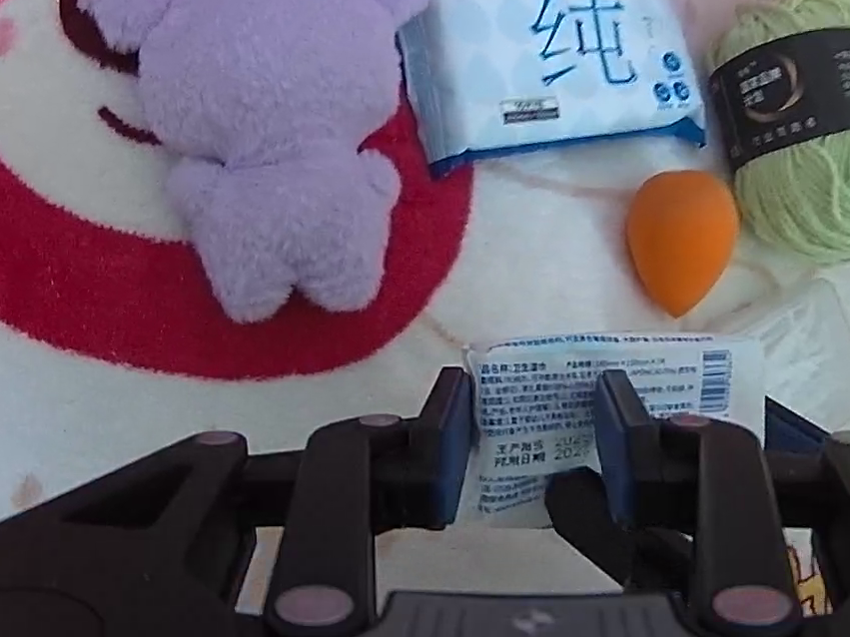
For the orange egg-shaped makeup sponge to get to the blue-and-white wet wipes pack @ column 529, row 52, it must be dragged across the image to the left.
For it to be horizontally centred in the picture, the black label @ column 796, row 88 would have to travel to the left.
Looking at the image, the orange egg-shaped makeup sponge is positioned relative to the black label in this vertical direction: down.
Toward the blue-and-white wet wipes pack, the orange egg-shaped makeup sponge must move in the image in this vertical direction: up.
